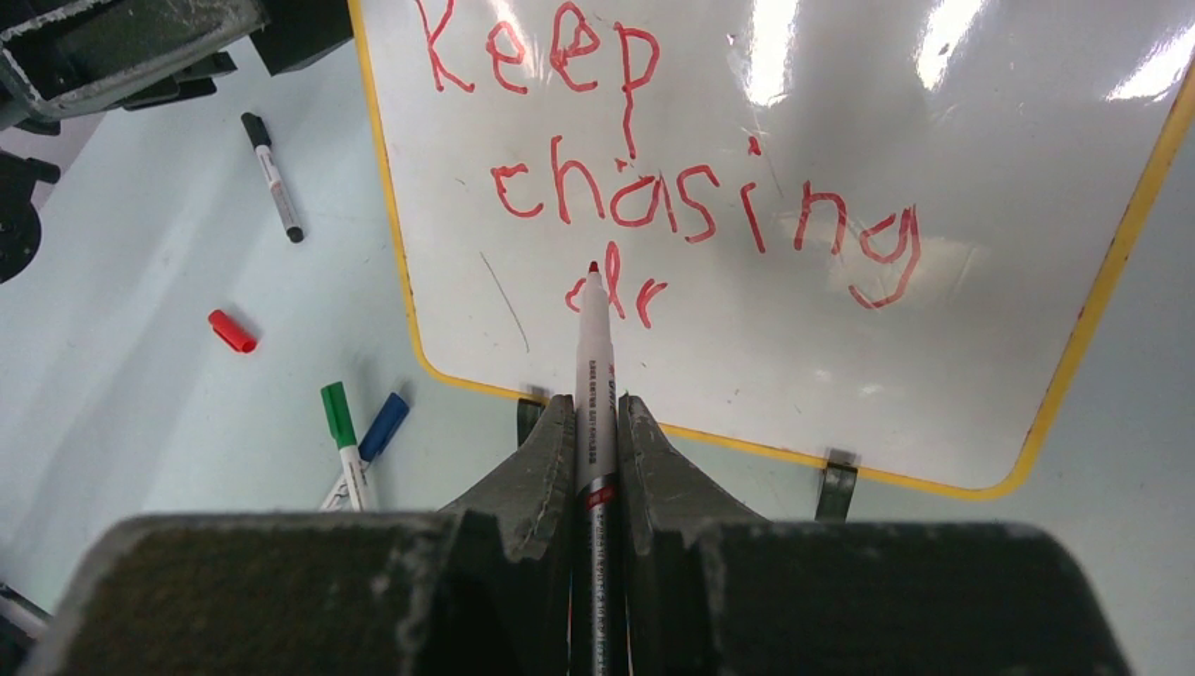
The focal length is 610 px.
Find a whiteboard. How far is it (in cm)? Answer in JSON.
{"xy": [836, 175], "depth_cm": 22.6}
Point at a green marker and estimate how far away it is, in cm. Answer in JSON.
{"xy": [334, 393], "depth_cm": 35.8}
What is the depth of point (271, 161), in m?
0.472
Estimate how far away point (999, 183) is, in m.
0.209
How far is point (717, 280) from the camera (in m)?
0.264
